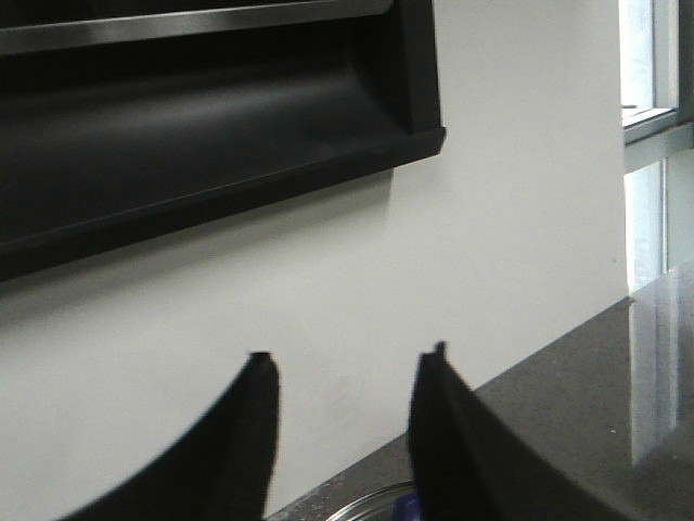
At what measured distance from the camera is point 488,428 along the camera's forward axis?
0.254ft

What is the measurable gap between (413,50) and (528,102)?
0.243 meters

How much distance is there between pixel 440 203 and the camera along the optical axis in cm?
57.1

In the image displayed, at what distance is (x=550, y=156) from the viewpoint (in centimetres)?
64.7

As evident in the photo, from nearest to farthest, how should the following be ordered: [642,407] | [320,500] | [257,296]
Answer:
1. [257,296]
2. [320,500]
3. [642,407]

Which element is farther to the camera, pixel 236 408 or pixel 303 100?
pixel 303 100

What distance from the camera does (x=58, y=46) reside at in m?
0.296

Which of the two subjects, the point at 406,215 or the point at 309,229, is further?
the point at 406,215

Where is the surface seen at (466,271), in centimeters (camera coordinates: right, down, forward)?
(13.5, 4.0, 60.3)

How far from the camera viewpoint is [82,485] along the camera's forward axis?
1.342 feet

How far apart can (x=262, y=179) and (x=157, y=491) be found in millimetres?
326

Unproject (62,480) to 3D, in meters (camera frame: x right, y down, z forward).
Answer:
(-0.213, 0.182, 0.400)

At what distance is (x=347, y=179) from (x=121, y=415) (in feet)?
0.838

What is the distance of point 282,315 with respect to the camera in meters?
0.484

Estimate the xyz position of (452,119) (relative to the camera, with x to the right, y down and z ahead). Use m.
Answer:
(0.111, -0.123, 0.562)

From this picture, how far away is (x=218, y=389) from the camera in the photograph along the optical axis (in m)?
0.461

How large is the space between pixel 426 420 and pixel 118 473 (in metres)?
0.414

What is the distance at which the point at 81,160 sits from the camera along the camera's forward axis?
33.3 centimetres

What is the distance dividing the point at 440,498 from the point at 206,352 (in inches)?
15.64

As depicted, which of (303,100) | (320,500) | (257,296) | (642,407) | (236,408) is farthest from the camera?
(642,407)

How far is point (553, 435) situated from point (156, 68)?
494 millimetres

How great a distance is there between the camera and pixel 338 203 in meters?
0.503

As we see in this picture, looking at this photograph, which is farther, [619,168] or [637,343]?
[619,168]
